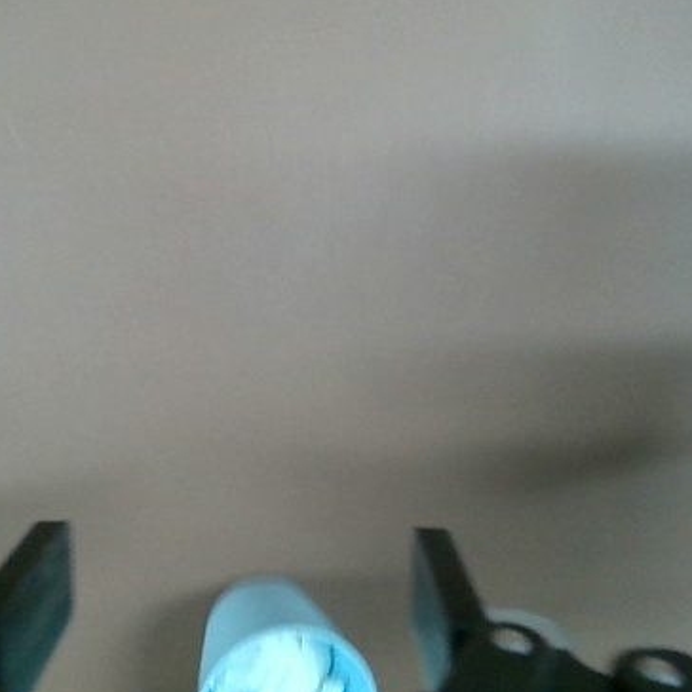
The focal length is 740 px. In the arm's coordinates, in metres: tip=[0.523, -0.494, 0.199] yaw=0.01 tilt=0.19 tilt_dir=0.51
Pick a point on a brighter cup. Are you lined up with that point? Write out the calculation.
Brighter cup: pixel (263, 607)
Where the gripper would land: (198, 428)
Offset right in the image ≈ 0.024 m
Offset up in the image ≈ -0.071 m
Image right, in the arm's axes = (cos(yaw), sin(yaw)) = (cos(0.01), sin(0.01)) = (1.000, 0.010)
Image up, in the arm's axes = (-sin(yaw), cos(yaw)) = (-0.010, 1.000)
Move = offset right * image right + offset up * image up = 0.024 * (1.000, 0.010) + (-0.071) * (-0.010, 1.000) = (0.025, -0.071) m
New position = tip + move = (0.523, -0.494) + (0.025, -0.071) = (0.548, -0.565) m
Length of the move = sqrt(0.025^2 + (-0.071)^2) = 0.075 m
Lined up (within 0.02 m)? 0.075 >= 0.02, so no
